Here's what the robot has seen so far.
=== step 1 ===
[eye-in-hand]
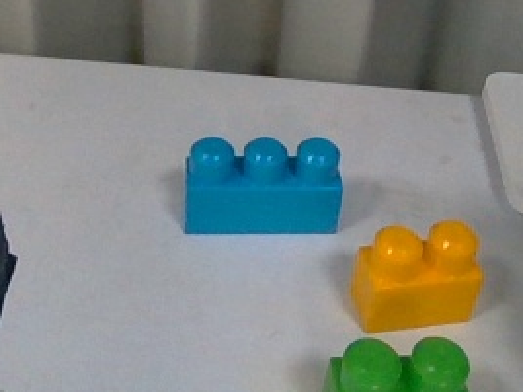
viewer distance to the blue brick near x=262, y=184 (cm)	48
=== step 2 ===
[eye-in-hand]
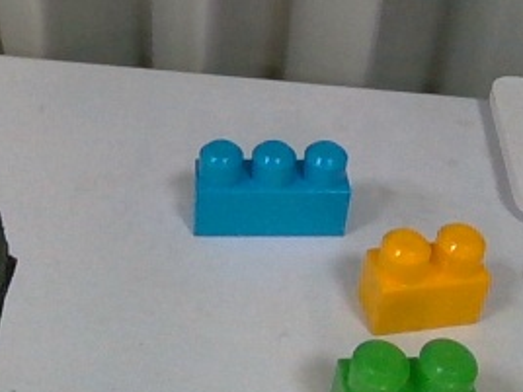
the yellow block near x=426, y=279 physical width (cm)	7
